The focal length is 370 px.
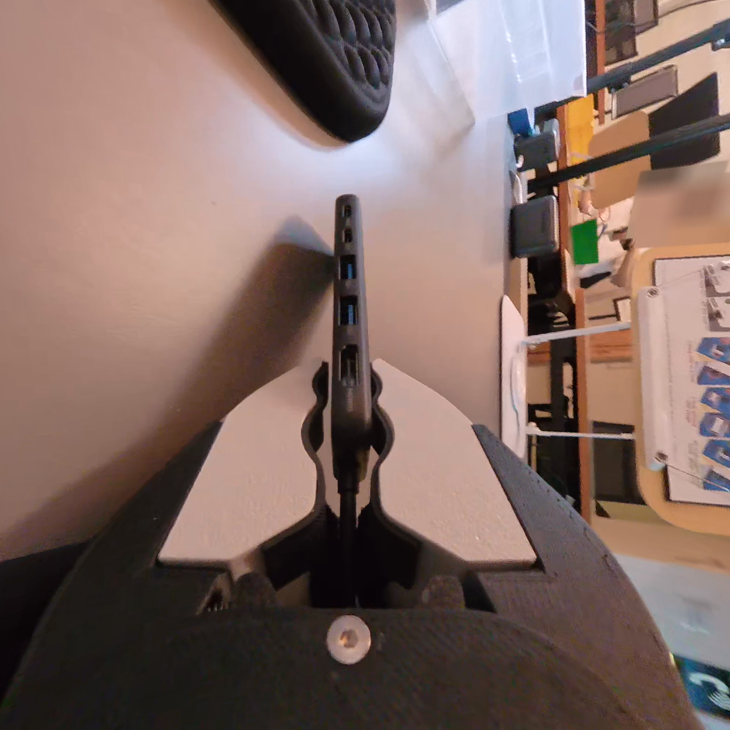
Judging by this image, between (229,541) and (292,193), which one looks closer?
(229,541)

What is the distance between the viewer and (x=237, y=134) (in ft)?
0.46

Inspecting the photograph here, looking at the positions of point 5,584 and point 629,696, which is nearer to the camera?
point 629,696

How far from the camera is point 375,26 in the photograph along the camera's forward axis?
0.633 feet

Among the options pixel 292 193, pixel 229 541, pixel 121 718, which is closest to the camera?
pixel 121 718

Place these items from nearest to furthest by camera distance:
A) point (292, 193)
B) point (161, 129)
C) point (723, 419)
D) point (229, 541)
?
point (229, 541), point (161, 129), point (292, 193), point (723, 419)

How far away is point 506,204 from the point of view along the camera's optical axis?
56.6 centimetres

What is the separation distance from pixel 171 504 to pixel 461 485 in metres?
0.06

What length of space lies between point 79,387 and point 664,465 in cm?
52.9

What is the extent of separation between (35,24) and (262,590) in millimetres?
137

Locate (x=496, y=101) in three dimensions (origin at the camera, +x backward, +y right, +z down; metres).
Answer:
(-0.403, 0.134, -0.268)

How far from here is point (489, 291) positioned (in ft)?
1.51

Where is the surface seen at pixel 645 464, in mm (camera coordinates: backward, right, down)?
(-427, 316, 116)

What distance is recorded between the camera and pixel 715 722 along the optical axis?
10.499 feet

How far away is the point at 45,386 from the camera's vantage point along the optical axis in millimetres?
84

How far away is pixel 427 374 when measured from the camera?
11.17 inches

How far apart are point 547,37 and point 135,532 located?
1.462 ft

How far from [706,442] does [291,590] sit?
49.1cm

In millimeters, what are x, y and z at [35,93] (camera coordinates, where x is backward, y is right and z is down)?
(-88, -79, -64)

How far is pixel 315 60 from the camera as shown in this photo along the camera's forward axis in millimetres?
159

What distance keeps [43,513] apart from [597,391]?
3944 mm

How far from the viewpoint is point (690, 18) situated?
13.716 ft
